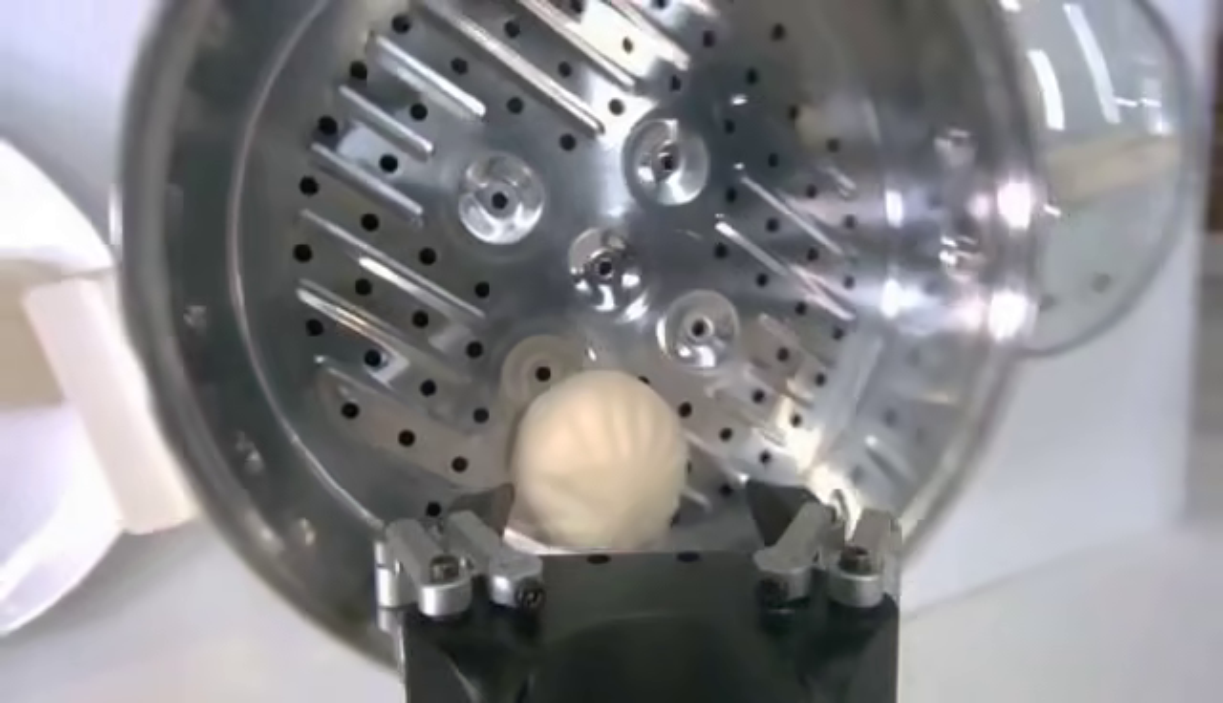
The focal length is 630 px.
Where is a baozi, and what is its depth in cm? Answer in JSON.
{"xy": [597, 457], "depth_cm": 23.7}
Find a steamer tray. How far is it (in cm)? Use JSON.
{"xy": [576, 193], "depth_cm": 25.8}
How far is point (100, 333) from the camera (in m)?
0.182
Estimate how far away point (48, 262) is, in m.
0.325
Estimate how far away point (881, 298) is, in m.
0.301
